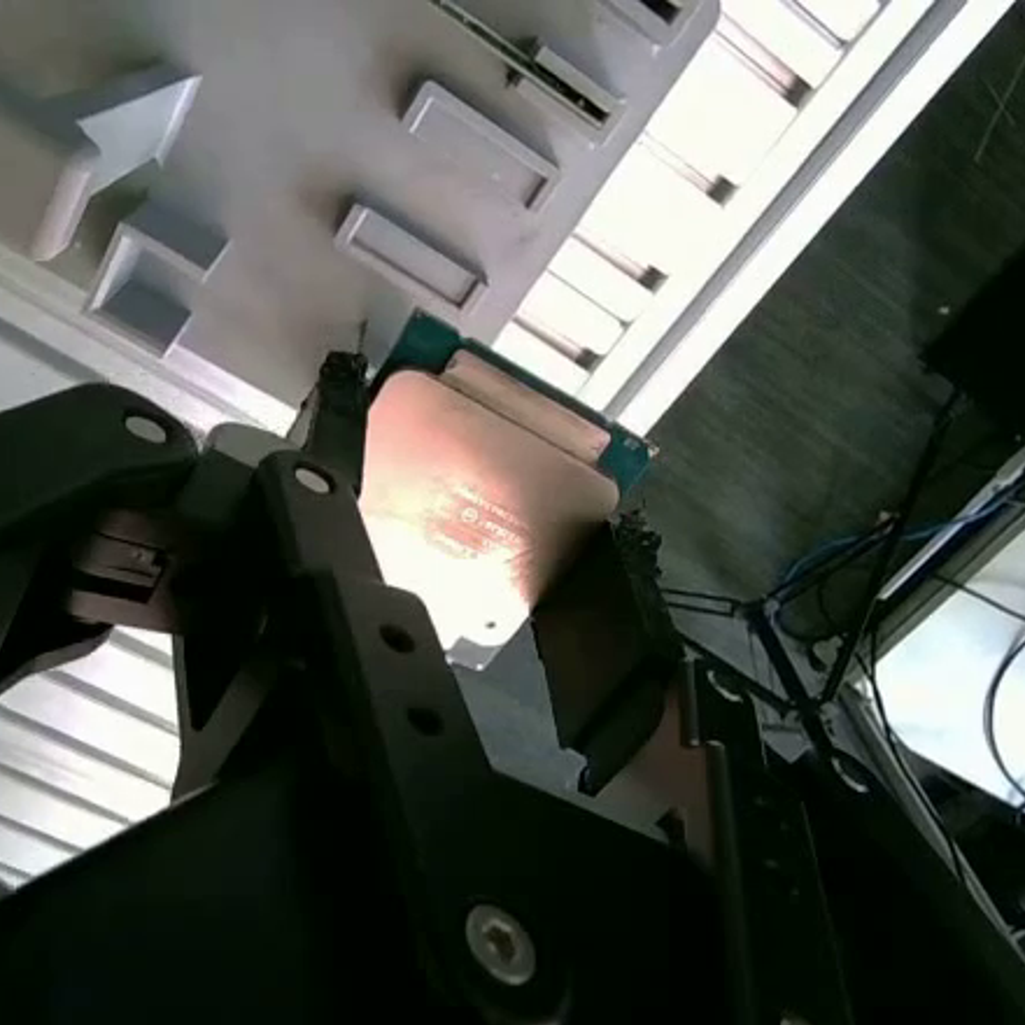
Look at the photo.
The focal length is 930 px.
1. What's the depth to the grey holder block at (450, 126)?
From the viewpoint of this photo, the grey holder block at (450, 126) is 0.318 meters away.
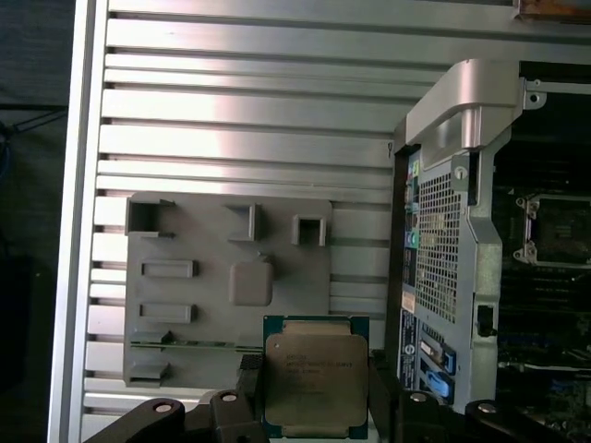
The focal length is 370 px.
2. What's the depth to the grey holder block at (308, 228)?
From the viewpoint of this photo, the grey holder block at (308, 228) is 0.384 meters away.
